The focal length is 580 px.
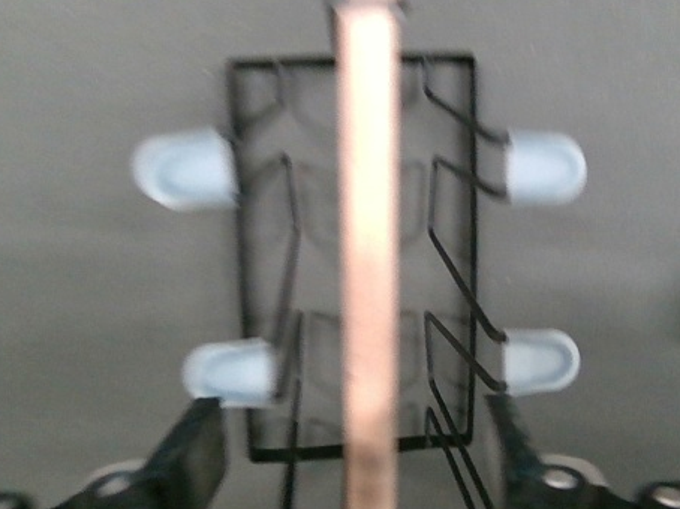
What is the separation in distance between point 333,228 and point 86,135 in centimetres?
14.2

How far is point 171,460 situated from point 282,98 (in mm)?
228

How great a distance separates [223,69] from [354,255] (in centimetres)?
19.5

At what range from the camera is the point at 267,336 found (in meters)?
0.345

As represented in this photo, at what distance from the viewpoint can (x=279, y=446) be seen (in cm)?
35.9

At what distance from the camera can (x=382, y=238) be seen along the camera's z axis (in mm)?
158

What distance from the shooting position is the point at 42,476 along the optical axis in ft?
1.193

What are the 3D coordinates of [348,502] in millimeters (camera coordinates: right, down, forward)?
(3, 75, 180)

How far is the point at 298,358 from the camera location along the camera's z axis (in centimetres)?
34.5

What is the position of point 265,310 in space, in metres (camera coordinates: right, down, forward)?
(-0.042, 0.032, 0.342)

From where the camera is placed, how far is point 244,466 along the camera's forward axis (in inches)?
14.28

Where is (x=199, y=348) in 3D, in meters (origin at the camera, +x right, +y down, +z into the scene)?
(-0.080, 0.054, 0.347)

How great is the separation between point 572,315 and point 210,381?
22.5 cm

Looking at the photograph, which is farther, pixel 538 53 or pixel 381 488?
pixel 538 53

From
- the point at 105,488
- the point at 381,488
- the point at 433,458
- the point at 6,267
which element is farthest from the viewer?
the point at 433,458

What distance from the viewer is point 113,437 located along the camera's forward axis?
35.9 centimetres

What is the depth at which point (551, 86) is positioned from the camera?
12.35 inches

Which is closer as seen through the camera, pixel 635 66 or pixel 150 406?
pixel 635 66

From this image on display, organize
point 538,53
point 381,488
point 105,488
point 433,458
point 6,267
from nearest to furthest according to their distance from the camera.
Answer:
point 105,488 < point 381,488 < point 538,53 < point 6,267 < point 433,458

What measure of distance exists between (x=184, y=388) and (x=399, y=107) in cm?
20.5

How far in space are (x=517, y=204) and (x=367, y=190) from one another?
0.198 metres

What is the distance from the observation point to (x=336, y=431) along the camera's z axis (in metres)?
0.357

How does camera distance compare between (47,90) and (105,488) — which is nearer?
(105,488)
